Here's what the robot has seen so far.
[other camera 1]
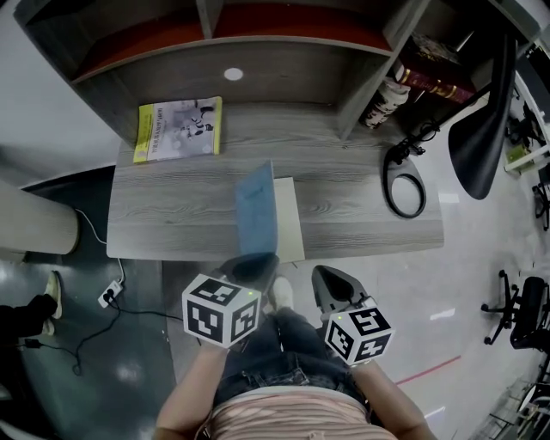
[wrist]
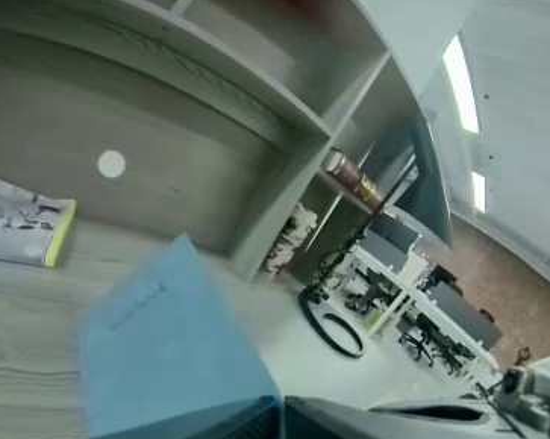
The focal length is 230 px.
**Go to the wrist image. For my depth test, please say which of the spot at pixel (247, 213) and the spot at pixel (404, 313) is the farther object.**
The spot at pixel (404, 313) is further away.

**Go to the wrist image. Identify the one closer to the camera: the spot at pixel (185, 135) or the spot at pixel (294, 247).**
The spot at pixel (185, 135) is nearer.

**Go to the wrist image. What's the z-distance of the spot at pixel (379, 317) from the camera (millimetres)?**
I'd estimate 2621 mm.

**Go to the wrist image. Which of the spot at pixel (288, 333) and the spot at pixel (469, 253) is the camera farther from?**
Probably the spot at pixel (469, 253).

